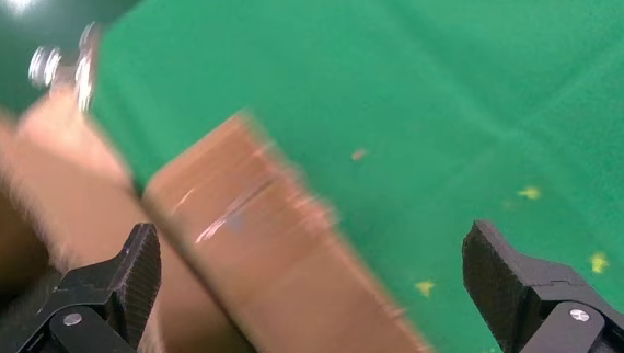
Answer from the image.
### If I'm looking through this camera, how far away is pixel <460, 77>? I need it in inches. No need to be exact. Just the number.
17

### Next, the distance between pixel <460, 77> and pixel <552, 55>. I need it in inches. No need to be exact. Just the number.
3

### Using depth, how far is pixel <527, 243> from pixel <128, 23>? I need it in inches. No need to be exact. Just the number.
16

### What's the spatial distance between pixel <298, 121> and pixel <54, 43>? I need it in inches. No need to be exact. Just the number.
9

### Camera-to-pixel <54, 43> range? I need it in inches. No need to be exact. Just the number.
17

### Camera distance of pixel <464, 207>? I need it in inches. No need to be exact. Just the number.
17

